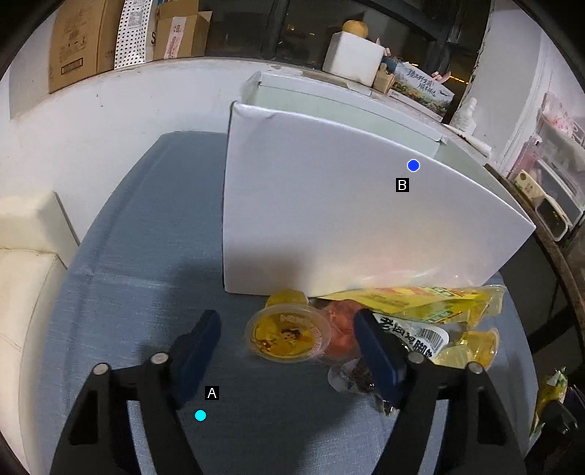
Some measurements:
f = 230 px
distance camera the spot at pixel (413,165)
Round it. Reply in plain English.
The spot at pixel (413,165) sits about 8 centimeters away.
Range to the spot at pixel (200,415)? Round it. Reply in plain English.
The spot at pixel (200,415) sits about 9 centimeters away.
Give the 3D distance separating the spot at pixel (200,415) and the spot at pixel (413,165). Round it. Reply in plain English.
It's about 16 centimeters.
